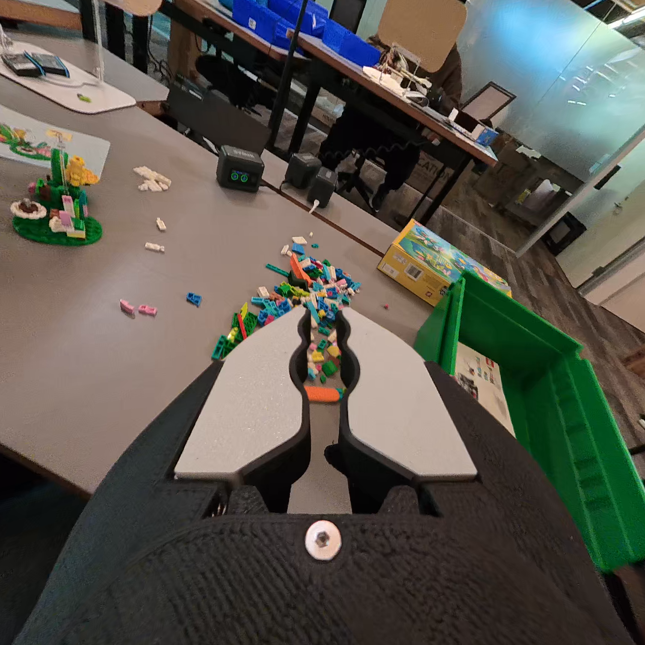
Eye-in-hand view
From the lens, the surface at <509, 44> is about 2811 mm away.
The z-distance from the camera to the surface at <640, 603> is 1181 mm.
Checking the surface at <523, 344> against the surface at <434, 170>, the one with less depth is the surface at <523, 344>.
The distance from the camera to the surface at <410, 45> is 1403 mm.
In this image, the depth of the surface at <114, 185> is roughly 457 mm.
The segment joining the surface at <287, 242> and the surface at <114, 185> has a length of 266 mm.
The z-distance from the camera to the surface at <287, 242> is 544 mm.
